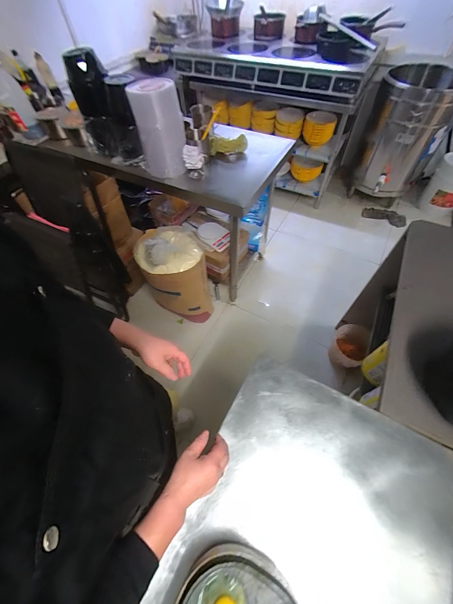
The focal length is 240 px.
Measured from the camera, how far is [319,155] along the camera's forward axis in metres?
1.87

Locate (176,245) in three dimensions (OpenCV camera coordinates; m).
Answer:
(-0.249, -0.280, 1.211)

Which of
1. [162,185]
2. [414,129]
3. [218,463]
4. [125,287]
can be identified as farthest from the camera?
[414,129]

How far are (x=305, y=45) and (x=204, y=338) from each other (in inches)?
88.05

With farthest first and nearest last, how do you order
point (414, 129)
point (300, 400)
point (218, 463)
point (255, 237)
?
1. point (414, 129)
2. point (255, 237)
3. point (300, 400)
4. point (218, 463)

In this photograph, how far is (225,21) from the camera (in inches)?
65.40

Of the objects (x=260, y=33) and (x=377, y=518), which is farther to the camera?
(x=260, y=33)

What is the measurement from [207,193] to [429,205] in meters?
2.21

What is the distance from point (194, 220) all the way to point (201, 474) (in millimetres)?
1402

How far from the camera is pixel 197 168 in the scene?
39.97 inches

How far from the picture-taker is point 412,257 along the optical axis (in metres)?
0.97

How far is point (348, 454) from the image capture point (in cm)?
49.0

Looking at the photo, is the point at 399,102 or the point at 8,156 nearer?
the point at 8,156

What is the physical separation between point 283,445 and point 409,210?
266.6 cm

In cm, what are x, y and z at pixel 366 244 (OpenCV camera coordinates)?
(109.7, -45.2, 192.1)

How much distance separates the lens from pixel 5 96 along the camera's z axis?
3.830ft

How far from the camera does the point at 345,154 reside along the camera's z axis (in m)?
2.22

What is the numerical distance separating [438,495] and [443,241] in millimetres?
812

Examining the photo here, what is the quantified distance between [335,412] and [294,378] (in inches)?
4.18

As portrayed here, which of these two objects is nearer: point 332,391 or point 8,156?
point 332,391

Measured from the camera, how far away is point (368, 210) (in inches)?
86.48

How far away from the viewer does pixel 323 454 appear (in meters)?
0.49

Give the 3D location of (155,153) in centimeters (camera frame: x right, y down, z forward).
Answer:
(-29.1, -60.7, 100.3)
